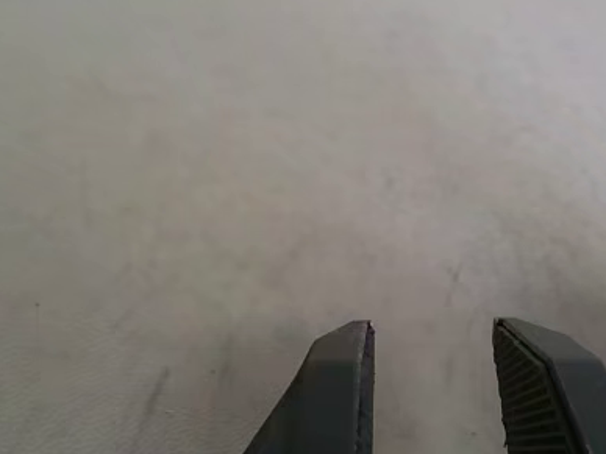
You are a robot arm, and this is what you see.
The camera sees the point at (x=19, y=197) at a depth of 4.7 inches.
Straight-line distance, the point at (x=121, y=266) to the point at (x=181, y=409): 1.1 inches.
Looking through the camera, the point at (x=121, y=266) is about 4.4 inches away.
